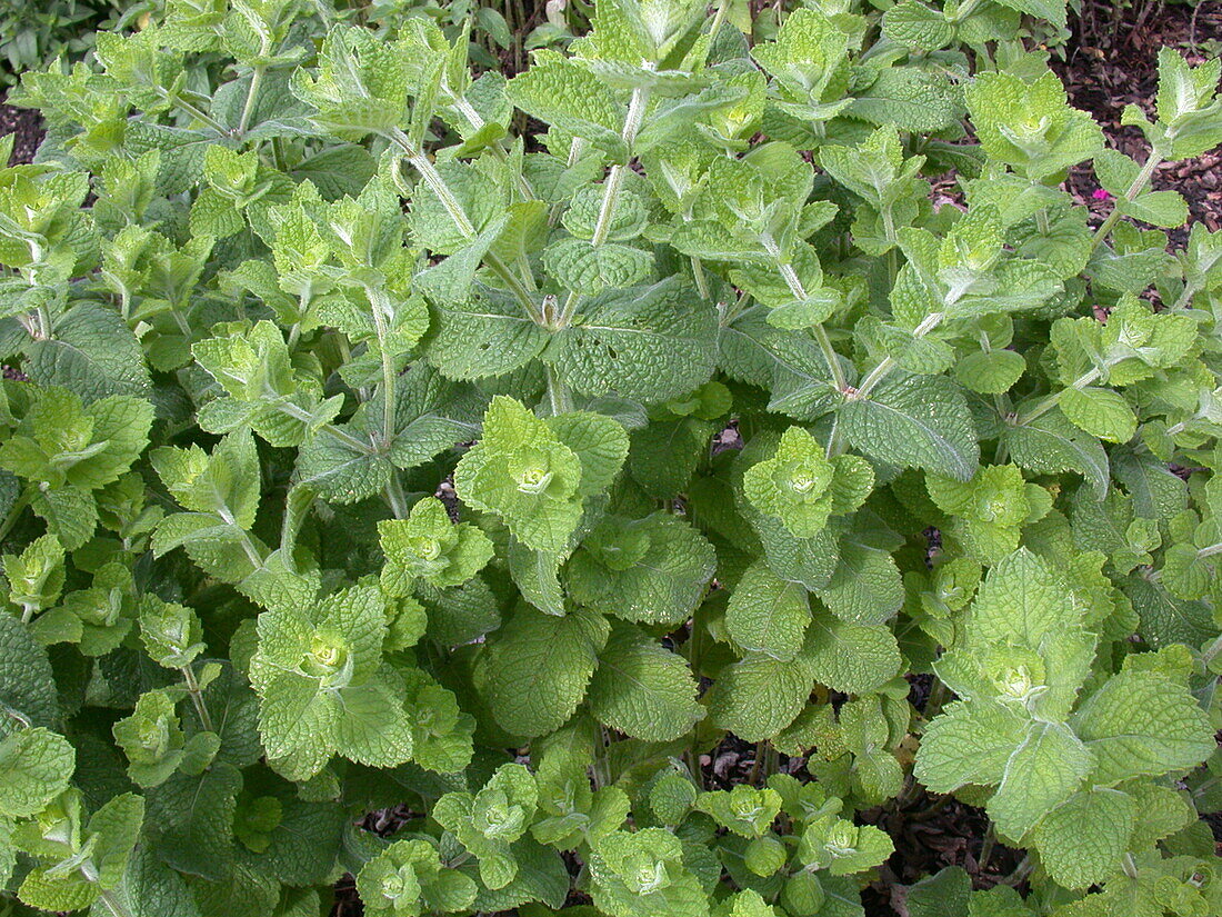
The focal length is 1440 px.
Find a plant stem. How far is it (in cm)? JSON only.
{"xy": [610, 191], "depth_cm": 44.4}
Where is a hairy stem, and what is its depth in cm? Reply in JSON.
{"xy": [802, 295], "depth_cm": 48.5}
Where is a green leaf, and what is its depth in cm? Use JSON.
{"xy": [637, 342], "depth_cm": 46.7}
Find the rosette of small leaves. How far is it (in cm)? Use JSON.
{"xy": [329, 684], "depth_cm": 45.5}
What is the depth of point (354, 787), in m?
0.574
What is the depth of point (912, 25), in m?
0.578
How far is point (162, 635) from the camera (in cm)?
49.8
